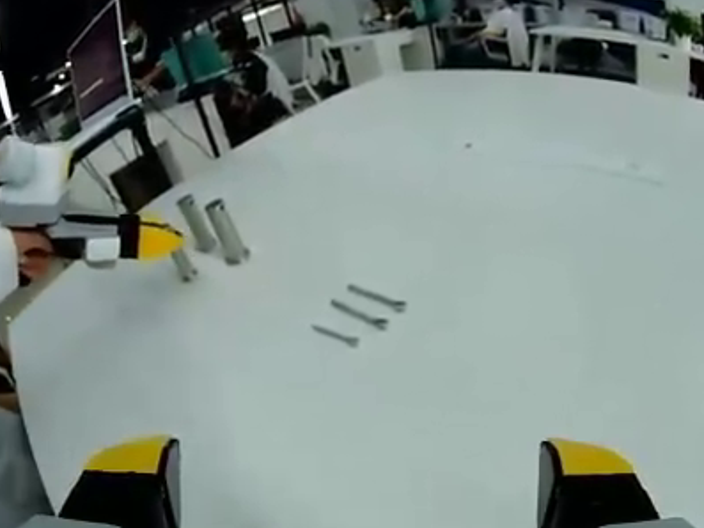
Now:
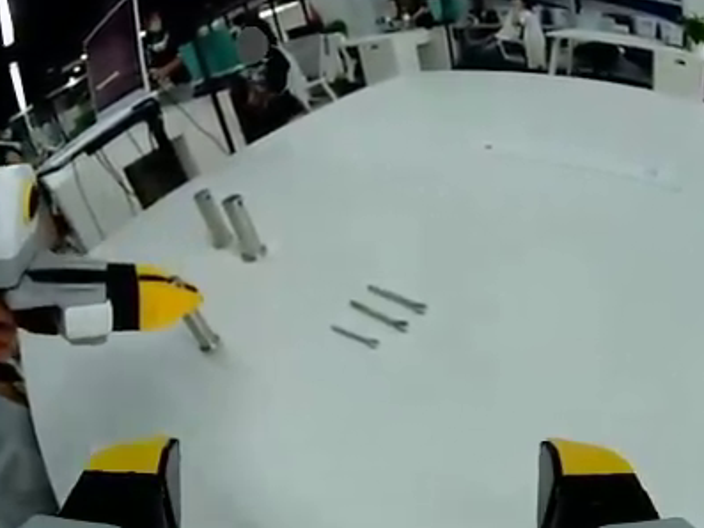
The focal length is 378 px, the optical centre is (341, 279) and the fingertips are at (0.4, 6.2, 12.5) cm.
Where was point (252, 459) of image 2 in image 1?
[239, 457]
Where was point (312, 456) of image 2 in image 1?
[297, 453]
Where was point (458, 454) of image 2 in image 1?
[439, 451]
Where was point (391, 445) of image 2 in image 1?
[372, 442]
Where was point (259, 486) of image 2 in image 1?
[247, 483]
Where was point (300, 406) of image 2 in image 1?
[284, 405]
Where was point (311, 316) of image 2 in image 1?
[293, 317]
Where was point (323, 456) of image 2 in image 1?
[307, 453]
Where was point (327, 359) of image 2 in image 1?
[310, 360]
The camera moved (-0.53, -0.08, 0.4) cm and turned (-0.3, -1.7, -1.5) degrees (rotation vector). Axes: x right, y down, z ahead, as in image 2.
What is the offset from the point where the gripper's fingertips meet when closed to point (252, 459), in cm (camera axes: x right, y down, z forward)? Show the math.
Same point in image 1: (239, 457)
Lens distortion: too large to triangulate
Depth by eye ≈ 19.5 cm
Right of the camera ≈ -5.1 cm
Down from the camera ≈ 10.3 cm
From the fingertips = (right, down, depth) - fingertips = (-5.1, 10.3, 19.5) - (0.4, 6.2, 12.5) = (-5.5, 4.1, 7.0) cm
Between the fingers? no
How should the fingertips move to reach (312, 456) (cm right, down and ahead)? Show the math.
Same point in image 1: (297, 453)
Lens distortion: too large to triangulate
Depth by eye ≈ 18.9 cm
Right of the camera ≈ -1.5 cm
Down from the camera ≈ 9.6 cm
From the fingertips = (right, down, depth) - fingertips = (-1.5, 9.6, 18.9) - (0.4, 6.2, 12.5) = (-1.9, 3.4, 6.4) cm
Between the fingers? no
